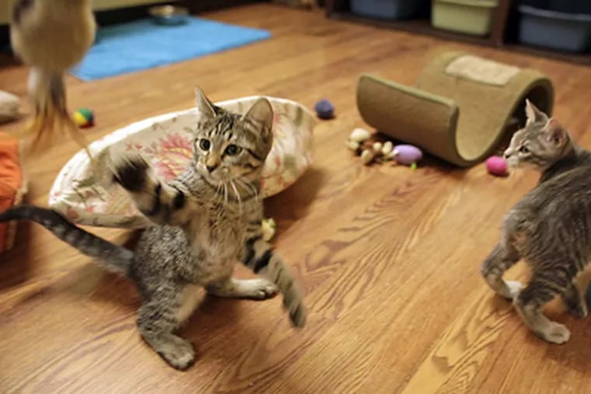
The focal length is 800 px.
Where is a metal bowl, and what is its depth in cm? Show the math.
Pixel: (169, 15)
Opposite edges: (148, 12), (187, 16)
Apparent span = √((187 - 148)² + (16 - 12)²) = 39 px
Physical span ≈ 10.9 cm
Depth = focal length × physical span / apparent span = 800 × 10.9 / 39 = 223.6 cm
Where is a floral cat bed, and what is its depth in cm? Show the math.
Pixel: (173, 162)
Opposite edges: (49, 197), (315, 124)
Apparent span = √((315 - 49)² + (197 - 124)²) = 276 px
Physical span ≈ 39.8 cm
Depth = focal length × physical span / apparent span = 800 × 39.8 / 276 = 115.4 cm
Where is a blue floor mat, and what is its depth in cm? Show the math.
Pixel: (159, 45)
Opposite edges: (70, 71), (267, 31)
Apparent span = √((267 - 70)² + (71 - 31)²) = 201 px
Physical span ≈ 50.3 cm
Depth = focal length × physical span / apparent span = 800 × 50.3 / 201 = 200.2 cm
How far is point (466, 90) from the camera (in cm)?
146.4
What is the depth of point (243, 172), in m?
0.958
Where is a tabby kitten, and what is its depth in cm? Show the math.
Pixel: (191, 228)
Opposite edges: (138, 326), (266, 99)
Apparent span = √((266 - 138)² + (326 - 99)²) = 261 px
Physical span ≈ 31.7 cm
Depth = focal length × physical span / apparent span = 800 × 31.7 / 261 = 97.2 cm
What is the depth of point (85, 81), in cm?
169.8
